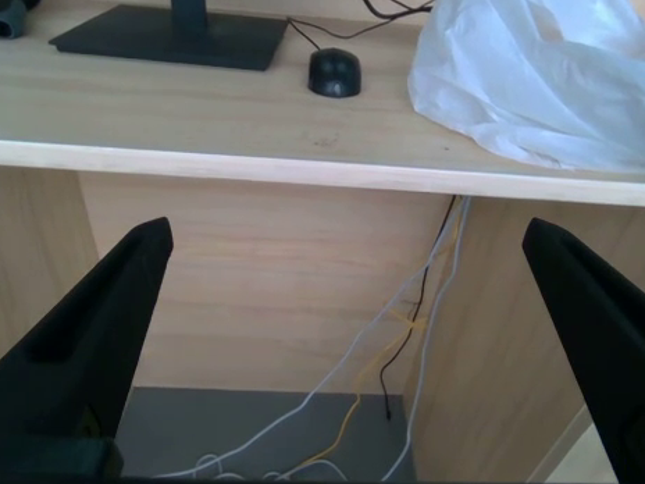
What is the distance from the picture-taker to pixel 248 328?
1037mm

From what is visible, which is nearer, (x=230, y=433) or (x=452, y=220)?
(x=452, y=220)

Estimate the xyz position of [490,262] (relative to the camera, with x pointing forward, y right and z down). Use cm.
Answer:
(74.2, 27.0, 3.3)

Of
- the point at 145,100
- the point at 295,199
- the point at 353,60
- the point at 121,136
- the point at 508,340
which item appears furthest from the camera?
the point at 295,199

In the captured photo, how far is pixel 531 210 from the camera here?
2.115ft

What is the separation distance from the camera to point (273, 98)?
1.329ft

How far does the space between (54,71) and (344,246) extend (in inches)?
23.18

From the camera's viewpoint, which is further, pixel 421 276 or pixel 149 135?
pixel 421 276

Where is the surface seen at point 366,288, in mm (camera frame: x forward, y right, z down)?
(962, 88, 99)

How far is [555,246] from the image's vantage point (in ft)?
0.380

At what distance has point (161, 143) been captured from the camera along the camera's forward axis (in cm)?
32.1

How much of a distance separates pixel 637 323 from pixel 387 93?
378 millimetres

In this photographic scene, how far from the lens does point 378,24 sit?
0.646 meters

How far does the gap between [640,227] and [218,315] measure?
805mm

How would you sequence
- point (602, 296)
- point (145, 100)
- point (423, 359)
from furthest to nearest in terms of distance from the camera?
point (423, 359) > point (145, 100) > point (602, 296)

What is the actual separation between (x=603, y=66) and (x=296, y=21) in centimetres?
43.0

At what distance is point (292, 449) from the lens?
106.6cm

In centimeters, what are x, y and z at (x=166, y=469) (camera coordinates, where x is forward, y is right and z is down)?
(102.3, -36.4, 52.5)

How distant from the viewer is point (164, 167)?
12.52 inches

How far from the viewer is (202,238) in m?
0.879

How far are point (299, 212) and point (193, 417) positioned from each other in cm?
61.4

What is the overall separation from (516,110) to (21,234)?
0.653 m

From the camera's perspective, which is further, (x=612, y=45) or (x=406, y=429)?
(x=406, y=429)
